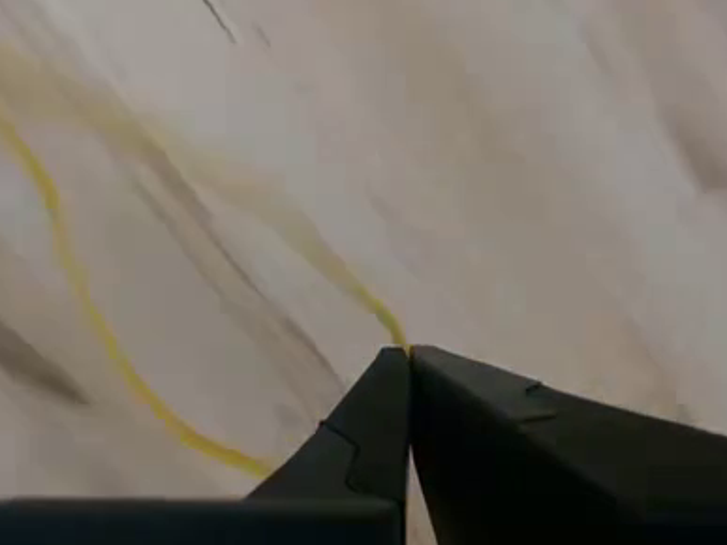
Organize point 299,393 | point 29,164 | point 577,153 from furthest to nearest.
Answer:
point 577,153, point 299,393, point 29,164

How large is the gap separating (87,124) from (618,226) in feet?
0.553

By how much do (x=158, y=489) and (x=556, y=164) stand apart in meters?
0.157

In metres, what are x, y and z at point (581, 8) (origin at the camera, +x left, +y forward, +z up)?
(-0.071, 0.198, 0.086)

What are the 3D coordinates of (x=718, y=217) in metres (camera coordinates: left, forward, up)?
(-0.127, 0.220, 0.020)

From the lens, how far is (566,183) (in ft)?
0.659

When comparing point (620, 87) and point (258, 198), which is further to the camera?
point (620, 87)

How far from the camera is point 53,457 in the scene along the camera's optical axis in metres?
0.161

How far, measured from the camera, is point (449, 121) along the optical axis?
0.188 meters

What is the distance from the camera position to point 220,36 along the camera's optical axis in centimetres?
16.6

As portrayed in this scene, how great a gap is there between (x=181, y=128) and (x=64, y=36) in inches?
1.45

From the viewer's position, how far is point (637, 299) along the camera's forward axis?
0.212m

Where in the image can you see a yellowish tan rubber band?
(104,326)

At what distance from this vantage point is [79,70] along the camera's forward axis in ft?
0.513

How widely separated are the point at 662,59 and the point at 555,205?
0.214ft

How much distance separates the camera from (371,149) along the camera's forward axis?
181mm

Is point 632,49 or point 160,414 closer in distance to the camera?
point 160,414

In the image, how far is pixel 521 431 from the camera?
0.066 meters
